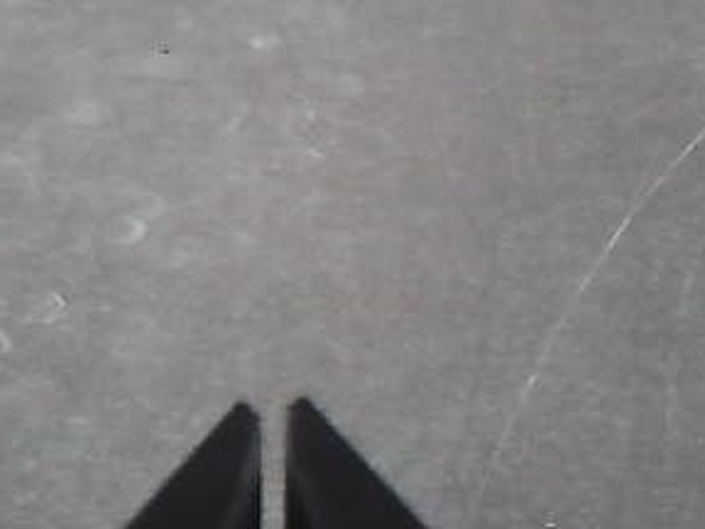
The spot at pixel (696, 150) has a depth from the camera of 38.8 centimetres.
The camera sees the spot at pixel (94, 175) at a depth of 36.9 centimetres.
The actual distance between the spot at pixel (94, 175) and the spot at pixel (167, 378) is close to 10.5 centimetres.
